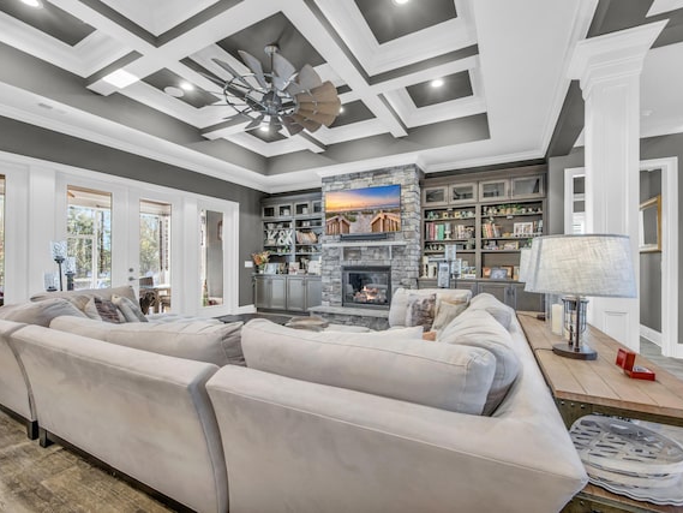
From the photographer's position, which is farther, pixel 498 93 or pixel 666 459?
pixel 498 93

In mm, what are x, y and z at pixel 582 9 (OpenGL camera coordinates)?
(1620, 1660, -2274)

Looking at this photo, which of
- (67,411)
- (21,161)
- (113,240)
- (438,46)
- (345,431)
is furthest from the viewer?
(113,240)

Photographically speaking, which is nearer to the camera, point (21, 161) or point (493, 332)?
point (493, 332)

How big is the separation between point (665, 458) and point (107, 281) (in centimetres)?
564

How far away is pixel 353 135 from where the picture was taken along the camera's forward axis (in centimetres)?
548

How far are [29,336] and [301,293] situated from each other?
5177 millimetres

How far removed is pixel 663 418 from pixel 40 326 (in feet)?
9.68

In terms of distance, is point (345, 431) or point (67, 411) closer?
point (345, 431)

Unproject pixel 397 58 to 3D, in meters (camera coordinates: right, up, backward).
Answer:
(0.56, 1.98, -3.37)

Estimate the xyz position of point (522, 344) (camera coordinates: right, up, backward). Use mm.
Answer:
(977, -472, -1825)

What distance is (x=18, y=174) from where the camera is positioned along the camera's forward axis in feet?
12.7

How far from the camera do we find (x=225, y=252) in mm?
6734

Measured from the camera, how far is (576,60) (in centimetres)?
255

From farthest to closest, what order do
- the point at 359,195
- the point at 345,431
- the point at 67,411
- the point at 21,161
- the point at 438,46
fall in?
1. the point at 359,195
2. the point at 21,161
3. the point at 438,46
4. the point at 67,411
5. the point at 345,431

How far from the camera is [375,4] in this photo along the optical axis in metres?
2.77

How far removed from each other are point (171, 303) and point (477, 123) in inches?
214

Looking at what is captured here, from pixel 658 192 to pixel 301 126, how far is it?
16.2 ft

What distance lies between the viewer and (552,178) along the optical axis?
16.0ft

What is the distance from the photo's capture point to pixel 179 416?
4.19 ft

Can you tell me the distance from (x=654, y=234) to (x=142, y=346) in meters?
6.24

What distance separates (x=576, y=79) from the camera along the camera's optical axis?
2.86 meters

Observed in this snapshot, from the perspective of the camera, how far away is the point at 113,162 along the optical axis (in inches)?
185
